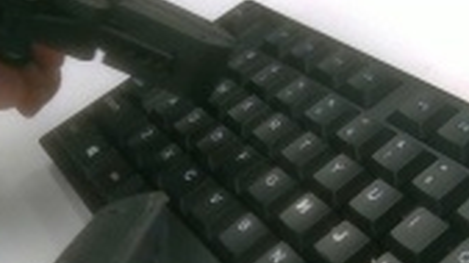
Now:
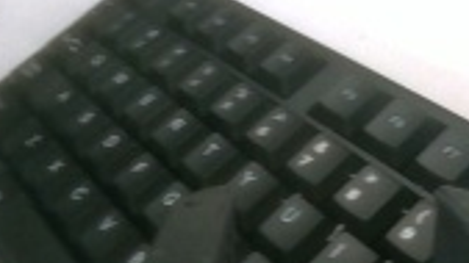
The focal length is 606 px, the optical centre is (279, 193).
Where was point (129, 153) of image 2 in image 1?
[231, 145]
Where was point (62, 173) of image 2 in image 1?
[173, 159]
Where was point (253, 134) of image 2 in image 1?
[341, 133]
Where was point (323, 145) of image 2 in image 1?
[401, 143]
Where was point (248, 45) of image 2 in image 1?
[335, 66]
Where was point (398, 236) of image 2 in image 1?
[467, 211]
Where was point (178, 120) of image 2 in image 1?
[275, 121]
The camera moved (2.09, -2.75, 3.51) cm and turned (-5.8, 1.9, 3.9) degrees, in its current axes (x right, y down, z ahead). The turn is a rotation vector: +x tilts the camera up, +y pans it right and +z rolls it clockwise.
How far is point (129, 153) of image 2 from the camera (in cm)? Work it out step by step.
Match in image 1: (231, 145)
Lens distortion: small
With the camera's turn undone = (231, 145) rotated by (5.8, -1.9, -3.9) degrees = (205, 86)
Parallax in x = 205 - 129 = 76 px
Pixels from centre = 205 - 279 = -74 px
Depth = (focal length * move right - pixels from centre * move ahead) / parallax = (606 * 2.09 - (-74) * 3.51) / 76 = (1266.54 - (-259.74)) / 76 = 1526.28 / 76 = 20.1 cm
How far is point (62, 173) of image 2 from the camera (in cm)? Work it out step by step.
Match in image 1: (173, 159)
Lens distortion: small
With the camera's turn undone = (173, 159) rotated by (5.8, -1.9, -3.9) degrees = (147, 105)
Parallax in x = 147 - 62 = 85 px
Pixels from centre = 147 - 279 = -132 px
Depth = (focal length * move right - pixels from centre * move ahead) / parallax = (606 * 2.09 - (-132) * 3.51) / 85 = (1266.54 - (-463.32)) / 85 = 1729.86 / 85 = 20.4 cm
